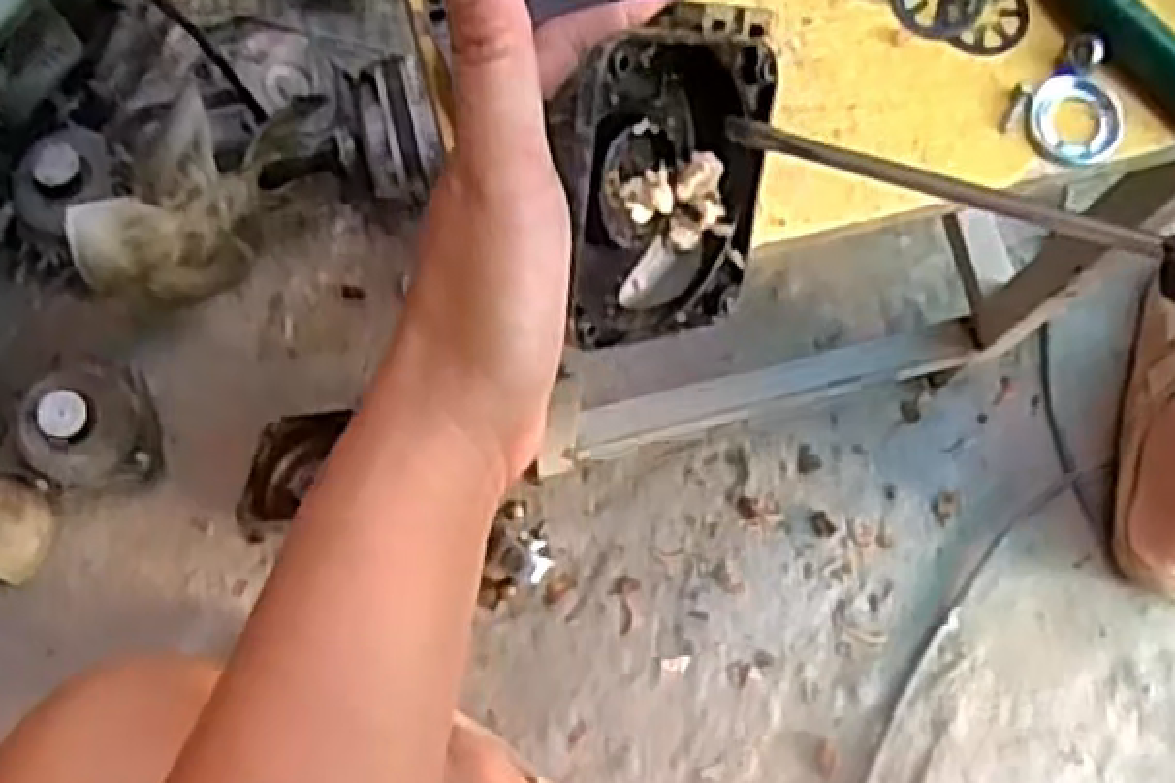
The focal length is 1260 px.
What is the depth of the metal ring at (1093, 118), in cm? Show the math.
Endpoints: (1024, 119), (1124, 119)
Real size ≈ 3.5 cm
Apparent size = 1124 - 1024 = 100 px
Depth = focal length × real size / apparent size = 1260 × 3.5 / 100 = 44.1 cm
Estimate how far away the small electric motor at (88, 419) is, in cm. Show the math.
Endpoints: (14, 426), (161, 426)
Real size ≈ 9.9 cm
Apparent size = 161 - 14 = 147 px
Depth = focal length × real size / apparent size = 1260 × 9.9 / 147 = 84.9 cm
